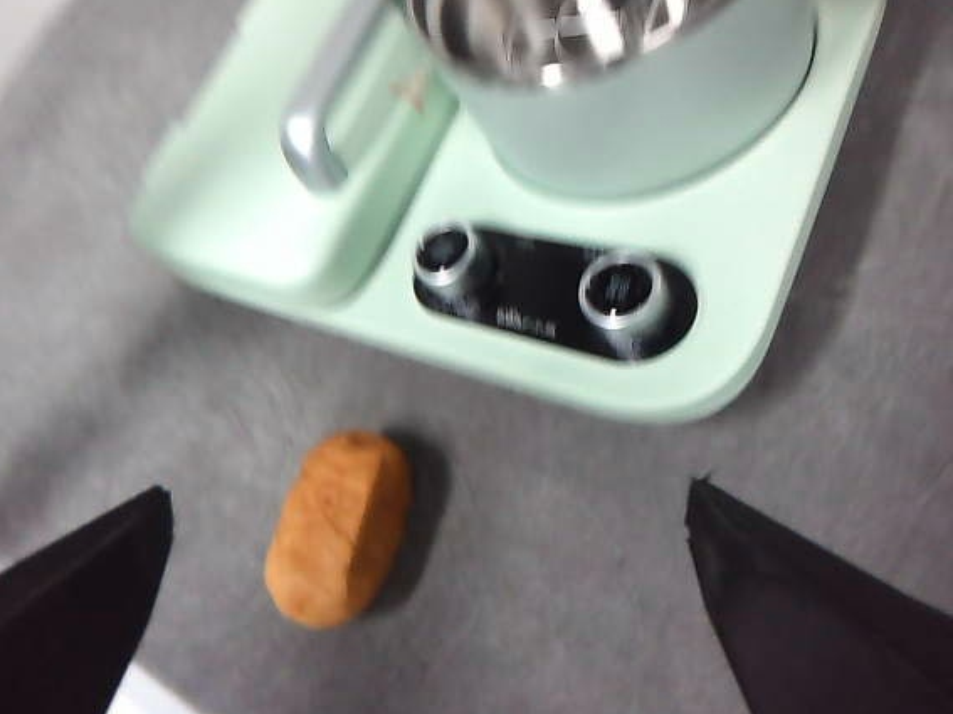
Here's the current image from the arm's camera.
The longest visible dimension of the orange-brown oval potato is 91 millimetres.
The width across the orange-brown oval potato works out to 57 millimetres.
